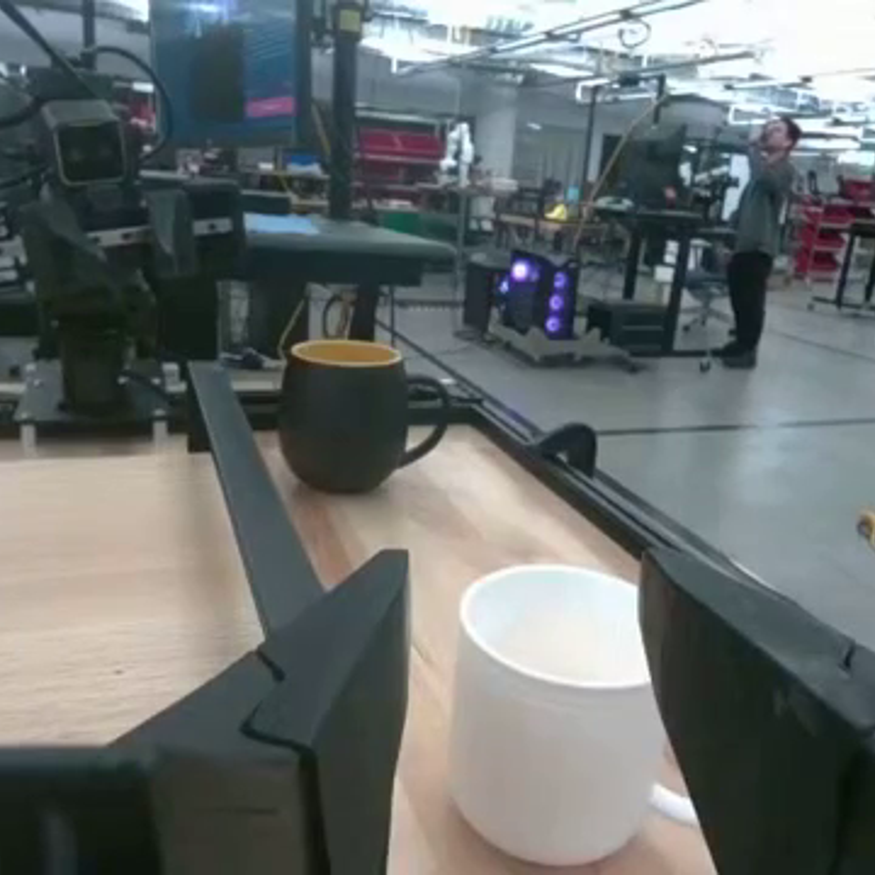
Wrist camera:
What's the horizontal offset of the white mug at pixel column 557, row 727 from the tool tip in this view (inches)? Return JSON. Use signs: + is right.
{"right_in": 1.1}

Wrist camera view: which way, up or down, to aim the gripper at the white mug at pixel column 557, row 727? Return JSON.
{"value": "down"}

